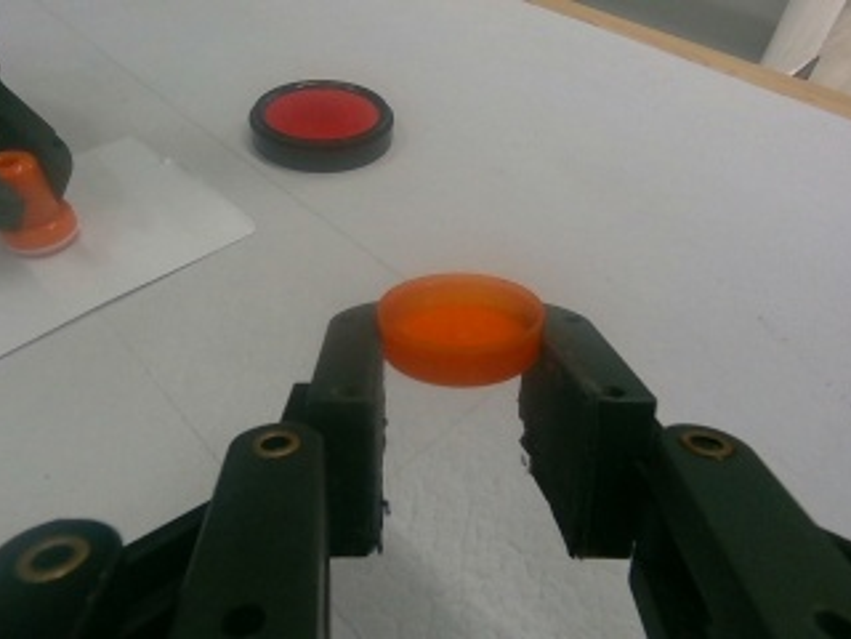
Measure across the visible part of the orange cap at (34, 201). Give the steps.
True size ≈ 3.5 cm
Opposite edges: (25, 153), (44, 252)
Apparent size = sqrt((44 - 25)^2 + (252 - 153)^2) = 101 px
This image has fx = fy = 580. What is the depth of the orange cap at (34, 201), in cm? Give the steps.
Distance = focal length * true size / apparent size = 580 * 3.5 / 101 = 20.1 cm
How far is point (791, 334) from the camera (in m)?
0.207
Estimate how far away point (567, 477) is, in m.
0.079
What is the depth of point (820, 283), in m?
0.228
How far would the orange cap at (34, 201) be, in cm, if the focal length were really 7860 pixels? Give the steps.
Distance = focal length * true size / apparent size = 7860 * 3.5 / 101 = 272.4 cm
